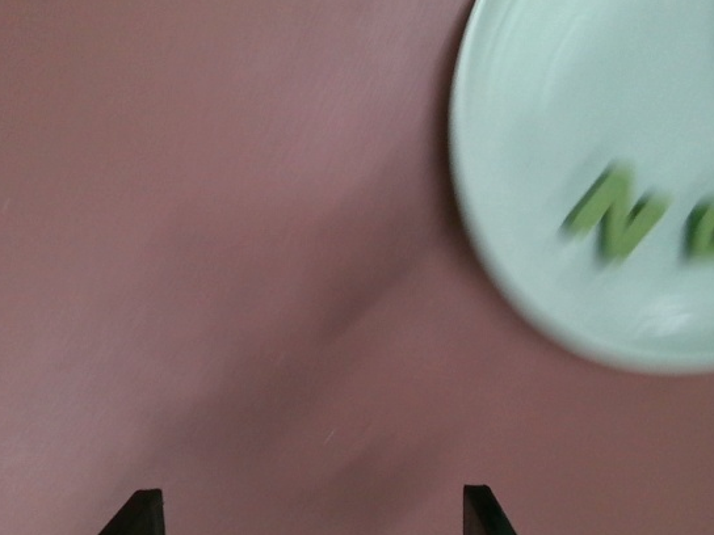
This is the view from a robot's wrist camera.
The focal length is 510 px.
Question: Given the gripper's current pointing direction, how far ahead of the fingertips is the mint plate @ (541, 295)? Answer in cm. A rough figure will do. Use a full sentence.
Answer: Ignoring sideways offset, the mint plate @ (541, 295) is ahead of the fingertips along the tool axis by 5 cm.

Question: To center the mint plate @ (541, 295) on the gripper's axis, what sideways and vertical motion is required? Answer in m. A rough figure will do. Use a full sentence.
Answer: Aligning the claw with the mint plate @ (541, 295) in the gripper's frame takes 0.09 m to the right and 0.06 m up.

